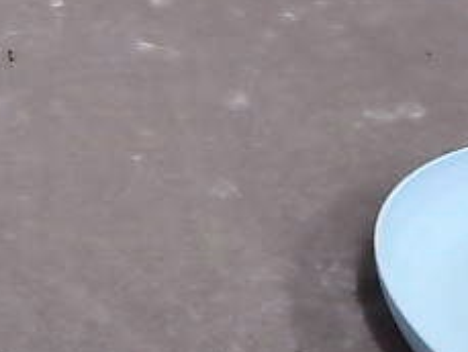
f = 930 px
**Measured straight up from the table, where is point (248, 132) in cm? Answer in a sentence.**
Its height is 0.0 centimeters.

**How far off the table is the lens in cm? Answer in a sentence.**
The camera is at 21.1 centimeters.

